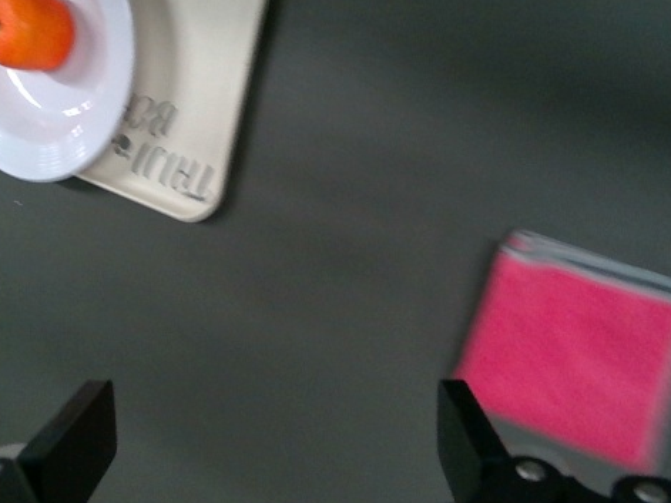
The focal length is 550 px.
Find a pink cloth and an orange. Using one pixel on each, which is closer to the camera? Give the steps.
Pink cloth: at (584, 341), depth ~ 33.7 cm
Orange: at (23, 24), depth ~ 43.0 cm
Comparison: 33.7 < 43.0
Answer: pink cloth
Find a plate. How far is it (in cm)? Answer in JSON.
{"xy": [39, 124], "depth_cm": 48.6}
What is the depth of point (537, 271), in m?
0.342
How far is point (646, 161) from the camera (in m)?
0.327
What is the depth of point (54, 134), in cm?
47.6
